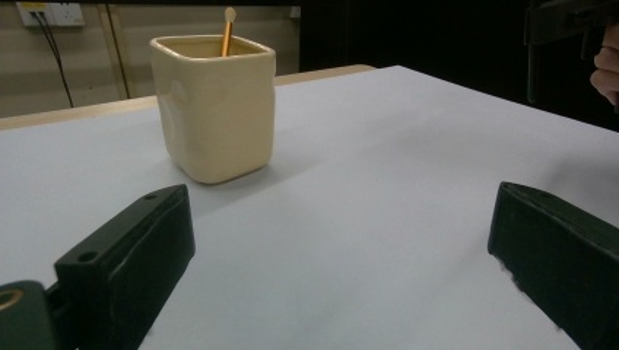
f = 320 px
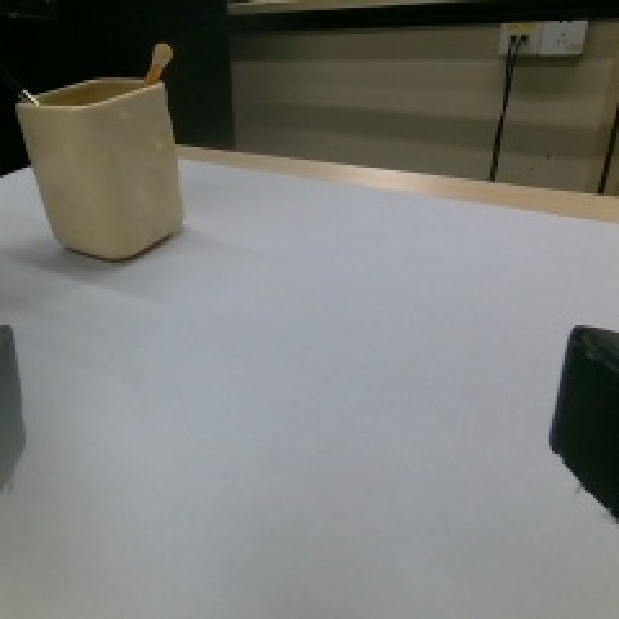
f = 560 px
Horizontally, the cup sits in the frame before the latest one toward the left.
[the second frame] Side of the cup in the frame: left.
